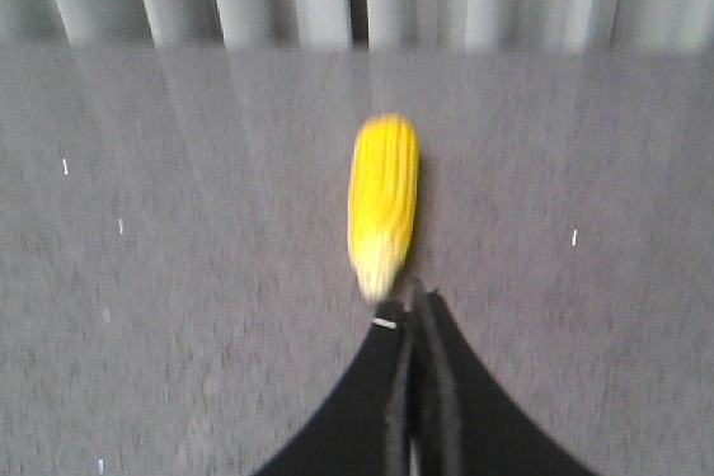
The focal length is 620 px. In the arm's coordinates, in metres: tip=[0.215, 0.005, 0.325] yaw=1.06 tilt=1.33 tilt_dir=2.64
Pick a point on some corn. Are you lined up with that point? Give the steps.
Corn: pixel (383, 191)
Where the gripper would land, going straight down: below the image
Offset right in the image ≈ -0.026 m
Offset up in the image ≈ 0.273 m
Image right, in the arm's axes = (cos(yaw), sin(yaw)) = (cos(1.06), sin(1.06)) = (0.489, 0.872)
Image up, in the arm's axes = (-sin(yaw), cos(yaw)) = (-0.872, 0.489)
Move = offset right · image right + offset up · image up = -0.026 · (0.489, 0.872) + 0.273 · (-0.872, 0.489) = (-0.251, 0.111) m
New position = tip + move = (0.215, 0.005) + (-0.251, 0.111) = (-0.036, 0.116) m
Length of the move = √((-0.251)² + 0.111²) = 0.274 m
Lined up (within 0.02 m)? 0.274 ≥ 0.02, so no
